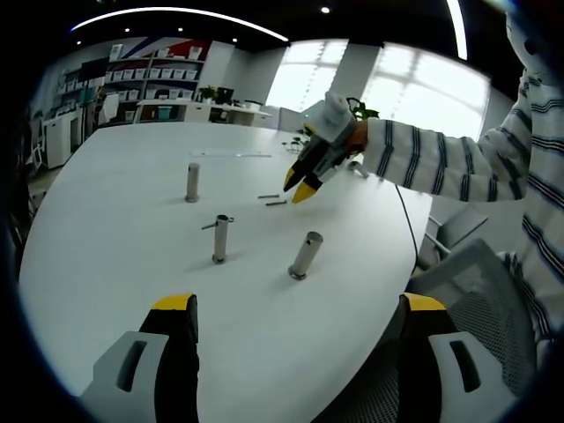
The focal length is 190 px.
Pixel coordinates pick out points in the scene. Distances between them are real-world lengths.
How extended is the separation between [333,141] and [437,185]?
0.19 metres

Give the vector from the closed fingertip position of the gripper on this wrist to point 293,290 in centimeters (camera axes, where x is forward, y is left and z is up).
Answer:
(10.0, 0.5, -3.2)

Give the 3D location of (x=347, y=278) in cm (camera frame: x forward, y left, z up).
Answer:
(26.0, -7.9, -9.4)

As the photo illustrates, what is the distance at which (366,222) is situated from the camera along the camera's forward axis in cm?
44.6

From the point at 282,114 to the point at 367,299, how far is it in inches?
56.71

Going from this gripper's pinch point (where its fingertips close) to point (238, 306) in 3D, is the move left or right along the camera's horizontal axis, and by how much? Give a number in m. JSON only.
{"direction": "left", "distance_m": 0.063}

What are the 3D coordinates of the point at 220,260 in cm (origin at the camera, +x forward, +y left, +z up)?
(21.1, 9.0, -5.4)

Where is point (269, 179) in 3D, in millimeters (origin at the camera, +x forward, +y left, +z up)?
(468, 66, 93)

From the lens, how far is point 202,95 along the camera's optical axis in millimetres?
2374

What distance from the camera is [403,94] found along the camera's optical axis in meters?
1.82

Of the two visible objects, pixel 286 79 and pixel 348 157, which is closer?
pixel 348 157

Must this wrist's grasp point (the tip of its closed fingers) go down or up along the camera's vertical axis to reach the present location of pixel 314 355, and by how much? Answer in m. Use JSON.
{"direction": "down", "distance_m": 0.083}

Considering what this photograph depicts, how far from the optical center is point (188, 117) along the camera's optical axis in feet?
6.90

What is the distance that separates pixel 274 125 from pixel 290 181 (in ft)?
11.97

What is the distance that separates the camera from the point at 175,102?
80.23 inches

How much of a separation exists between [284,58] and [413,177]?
4.56m

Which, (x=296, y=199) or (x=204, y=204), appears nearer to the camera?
(x=204, y=204)

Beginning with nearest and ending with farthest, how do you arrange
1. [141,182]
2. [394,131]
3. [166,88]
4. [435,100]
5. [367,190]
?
[394,131] → [141,182] → [367,190] → [435,100] → [166,88]

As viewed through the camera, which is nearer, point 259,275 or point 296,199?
point 259,275

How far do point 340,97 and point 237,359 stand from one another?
342 millimetres

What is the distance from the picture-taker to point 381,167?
0.933ft

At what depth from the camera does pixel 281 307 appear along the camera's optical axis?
18.9cm

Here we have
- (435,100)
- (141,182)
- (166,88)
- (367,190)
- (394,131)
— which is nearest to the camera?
(394,131)

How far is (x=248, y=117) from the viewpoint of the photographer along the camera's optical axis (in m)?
2.90

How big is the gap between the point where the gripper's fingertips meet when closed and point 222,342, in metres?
0.09

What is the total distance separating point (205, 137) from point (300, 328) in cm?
72.6

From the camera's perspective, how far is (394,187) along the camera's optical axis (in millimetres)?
1018
